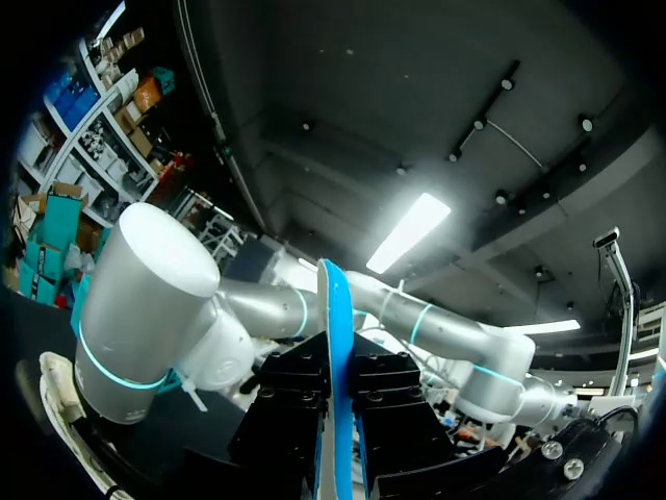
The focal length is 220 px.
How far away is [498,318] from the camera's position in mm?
3612

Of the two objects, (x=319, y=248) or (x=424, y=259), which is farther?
(x=319, y=248)

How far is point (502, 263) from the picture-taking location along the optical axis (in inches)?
99.85

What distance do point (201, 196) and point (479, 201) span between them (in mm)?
4528

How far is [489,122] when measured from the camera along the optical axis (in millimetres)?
1237

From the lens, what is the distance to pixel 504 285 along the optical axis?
264.2 centimetres

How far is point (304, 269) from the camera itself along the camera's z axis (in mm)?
5610

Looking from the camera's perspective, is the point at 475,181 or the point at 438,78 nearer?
the point at 438,78

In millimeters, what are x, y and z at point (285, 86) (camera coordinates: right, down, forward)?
(-618, -1960, 1947)

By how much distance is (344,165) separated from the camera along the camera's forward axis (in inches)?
108.25

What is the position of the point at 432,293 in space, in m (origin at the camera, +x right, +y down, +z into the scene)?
(1.987, 0.793, 4.342)

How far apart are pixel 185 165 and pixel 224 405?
3.885 meters

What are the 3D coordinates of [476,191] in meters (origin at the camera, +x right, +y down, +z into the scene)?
(1.469, -0.692, 1.954)

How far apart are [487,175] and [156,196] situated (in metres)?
4.574

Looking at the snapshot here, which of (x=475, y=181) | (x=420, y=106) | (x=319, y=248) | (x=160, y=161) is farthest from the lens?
(x=319, y=248)

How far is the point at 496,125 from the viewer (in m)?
1.221

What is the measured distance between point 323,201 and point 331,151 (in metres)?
1.173

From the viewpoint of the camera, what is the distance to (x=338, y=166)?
281.9 cm

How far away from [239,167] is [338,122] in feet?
6.175

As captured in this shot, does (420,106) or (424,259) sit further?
(424,259)

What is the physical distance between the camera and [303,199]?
403.6cm

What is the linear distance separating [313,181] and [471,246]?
2.538m

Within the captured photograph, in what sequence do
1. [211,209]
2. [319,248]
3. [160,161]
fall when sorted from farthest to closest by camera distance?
[319,248], [211,209], [160,161]
